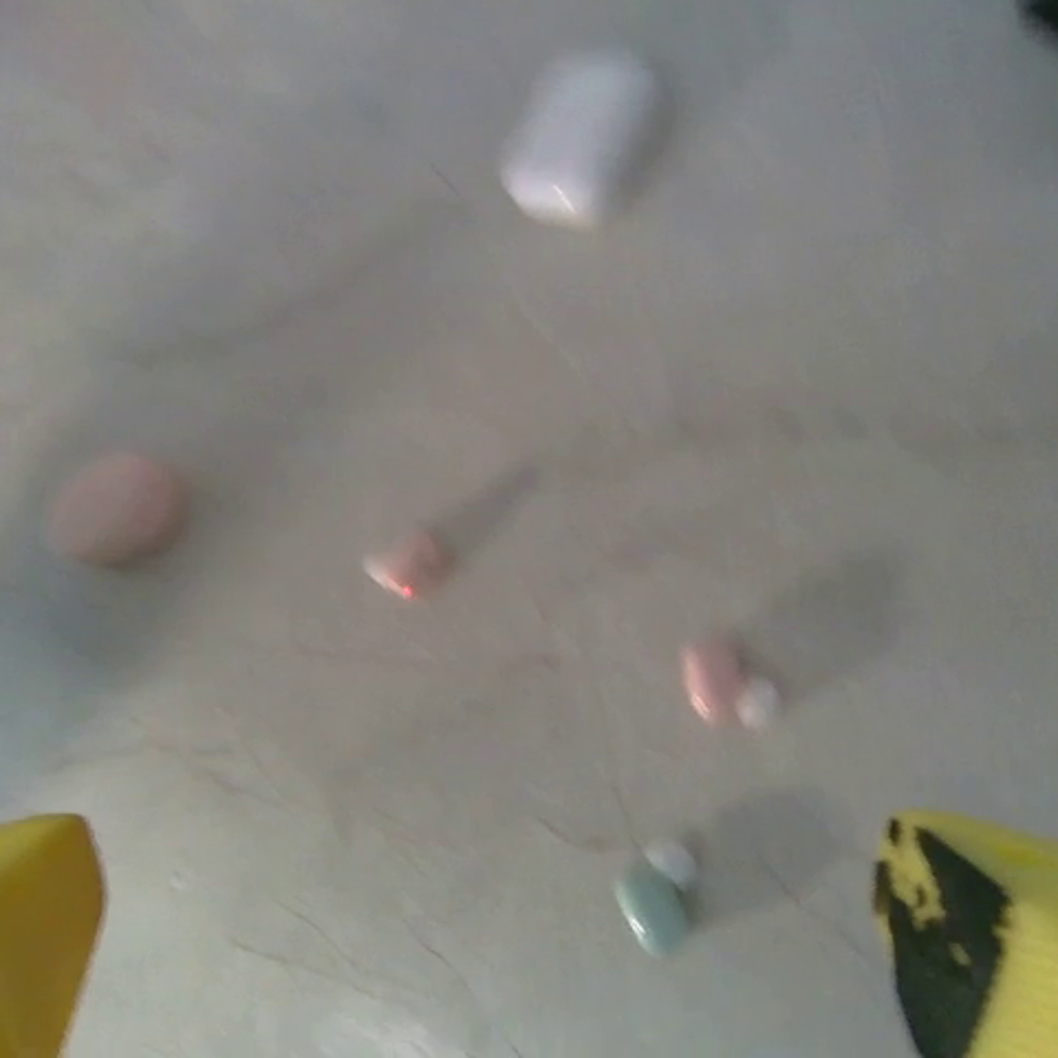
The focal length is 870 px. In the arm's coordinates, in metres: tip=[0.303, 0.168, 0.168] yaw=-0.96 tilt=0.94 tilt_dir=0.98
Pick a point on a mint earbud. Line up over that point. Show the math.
Mint earbud: pixel (655, 902)
Going straight down, the gripper lands at: (758, 875)
Offset right in the image: about -0.024 m
Offset up in the image: about -0.006 m
Image right, in the arm's axes = (cos(yaw), sin(yaw)) = (cos(-0.96), sin(-0.96)) = (0.574, -0.819)
Image up, in the arm's axes = (-sin(yaw), cos(yaw)) = (0.819, 0.574)
Move = offset right * image right + offset up * image up = -0.024 * (0.574, -0.819) + (-0.006) * (0.819, 0.574) = (-0.019, 0.016) m
Target = tip + move = (0.303, 0.168) + (-0.019, 0.016) = (0.284, 0.184) m
Distance to move = sqrt((-0.019)^2 + 0.016^2) = 0.025 m
Lined up to begin with (within 0.02 m)? 0.025 >= 0.02, so no
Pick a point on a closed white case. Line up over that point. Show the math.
Closed white case: pixel (578, 135)
Going straight down, the gripper lands at: (758, 875)
Offset right in the image: about -0.021 m
Offset up in the image: about 0.231 m
Image right, in the arm's axes = (cos(yaw), sin(yaw)) = (cos(-0.96), sin(-0.96)) = (0.574, -0.819)
Image up, in the arm's axes = (-sin(yaw), cos(yaw)) = (0.819, 0.574)
Move = offset right * image right + offset up * image up = -0.021 * (0.574, -0.819) + 0.231 * (0.819, 0.574) = (0.177, 0.150) m
Target = tip + move = (0.303, 0.168) + (0.177, 0.150) = (0.480, 0.318) m
Distance to move = sqrt(0.177^2 + 0.150^2) = 0.232 m
Lined up to begin with (within 0.02 m)? 0.232 >= 0.02, so no
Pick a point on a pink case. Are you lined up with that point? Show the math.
Pink case: pixel (113, 508)
Going straight down, the gripper lands at: (758, 875)
Offset right in the image: about -0.230 m
Offset up in the image: about 0.143 m
Image right, in the arm's axes = (cos(yaw), sin(yaw)) = (cos(-0.96), sin(-0.96)) = (0.574, -0.819)
Image up, in the arm's axes = (-sin(yaw), cos(yaw)) = (0.819, 0.574)
Move = offset right * image right + offset up * image up = -0.230 * (0.574, -0.819) + 0.143 * (0.819, 0.574) = (-0.015, 0.270) m
Target = tip + move = (0.303, 0.168) + (-0.015, 0.270) = (0.288, 0.438) m
Distance to move = sqrt((-0.015)^2 + 0.270^2) = 0.270 m
Lined up (within 0.02 m)? 0.270 >= 0.02, so no
